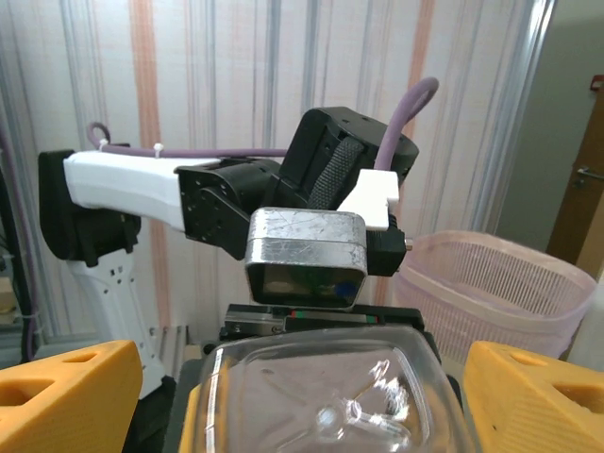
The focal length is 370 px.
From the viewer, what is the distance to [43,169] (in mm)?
375

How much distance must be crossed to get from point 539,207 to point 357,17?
197.4cm

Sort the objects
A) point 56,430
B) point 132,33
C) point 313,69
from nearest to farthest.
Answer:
point 56,430 < point 132,33 < point 313,69

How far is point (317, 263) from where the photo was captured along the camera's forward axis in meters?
0.121

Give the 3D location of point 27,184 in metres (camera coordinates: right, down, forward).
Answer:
(-0.501, -0.073, 0.679)

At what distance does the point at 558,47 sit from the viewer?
213.2cm

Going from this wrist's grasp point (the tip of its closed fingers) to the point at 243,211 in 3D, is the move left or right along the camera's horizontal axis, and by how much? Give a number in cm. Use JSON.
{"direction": "left", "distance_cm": 3.9}

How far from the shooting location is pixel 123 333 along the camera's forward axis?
450 millimetres

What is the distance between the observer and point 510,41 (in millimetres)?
782

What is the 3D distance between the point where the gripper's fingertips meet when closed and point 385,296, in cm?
90.5

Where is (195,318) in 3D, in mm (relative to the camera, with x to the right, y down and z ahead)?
(-240, 218, 859)

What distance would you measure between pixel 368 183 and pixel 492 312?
1.258ft

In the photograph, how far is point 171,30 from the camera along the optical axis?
645 mm

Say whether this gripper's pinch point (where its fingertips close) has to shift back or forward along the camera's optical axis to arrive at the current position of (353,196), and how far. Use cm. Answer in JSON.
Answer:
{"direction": "forward", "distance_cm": 5.3}

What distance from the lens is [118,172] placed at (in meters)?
0.339

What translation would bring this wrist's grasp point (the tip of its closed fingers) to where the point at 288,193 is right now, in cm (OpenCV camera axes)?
(-0.8, -5.3, 14.7)

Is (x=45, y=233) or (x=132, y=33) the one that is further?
(x=132, y=33)

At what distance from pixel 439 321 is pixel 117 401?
49.1 centimetres

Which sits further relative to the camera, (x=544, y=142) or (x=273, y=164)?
(x=544, y=142)

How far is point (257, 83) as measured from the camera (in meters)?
0.708

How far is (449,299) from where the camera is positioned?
0.487m

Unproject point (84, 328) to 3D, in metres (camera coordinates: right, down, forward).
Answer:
(-0.463, 0.225, 0.794)

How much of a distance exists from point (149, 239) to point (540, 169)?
224.9 cm

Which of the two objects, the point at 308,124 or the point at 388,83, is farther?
the point at 388,83

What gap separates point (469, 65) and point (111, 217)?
75.4 centimetres

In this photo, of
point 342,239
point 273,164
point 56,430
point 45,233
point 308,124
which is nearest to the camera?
point 56,430

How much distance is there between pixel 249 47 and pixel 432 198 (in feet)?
1.727
